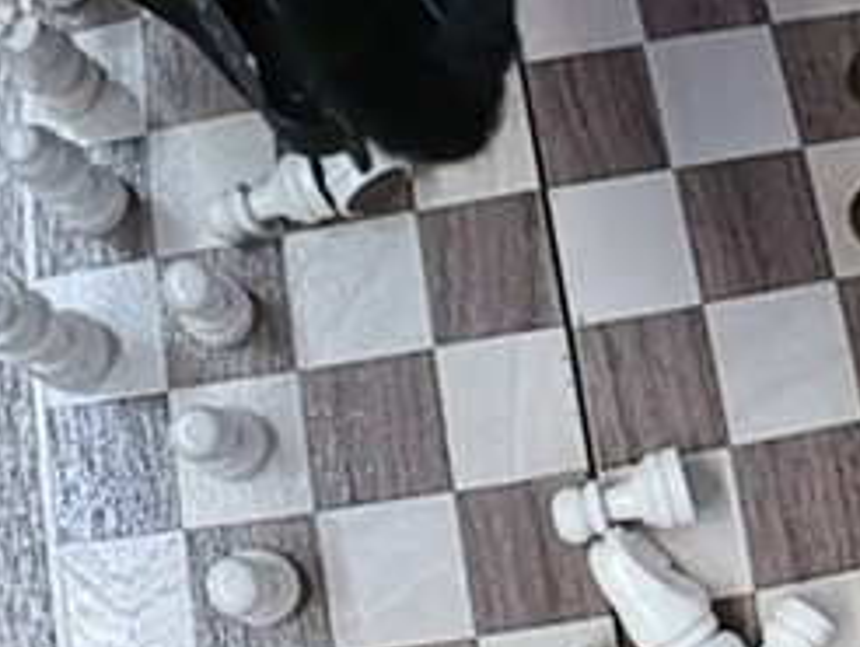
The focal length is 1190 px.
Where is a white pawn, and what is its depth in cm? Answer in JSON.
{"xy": [50, 169], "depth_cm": 25.3}
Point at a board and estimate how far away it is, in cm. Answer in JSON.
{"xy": [641, 278], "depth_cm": 24.9}
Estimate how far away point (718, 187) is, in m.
0.253
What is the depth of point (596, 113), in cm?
25.9
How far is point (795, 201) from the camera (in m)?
0.250
